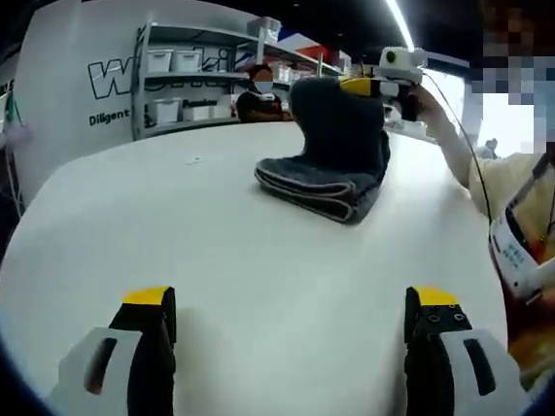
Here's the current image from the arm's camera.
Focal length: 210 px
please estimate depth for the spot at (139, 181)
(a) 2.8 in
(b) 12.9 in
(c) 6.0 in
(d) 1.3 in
(b)
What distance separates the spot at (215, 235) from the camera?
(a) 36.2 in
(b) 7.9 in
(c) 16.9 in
(b)
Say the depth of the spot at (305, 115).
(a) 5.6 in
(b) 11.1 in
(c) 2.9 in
(b)
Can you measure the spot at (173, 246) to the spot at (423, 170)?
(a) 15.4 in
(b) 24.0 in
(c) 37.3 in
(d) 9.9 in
(b)
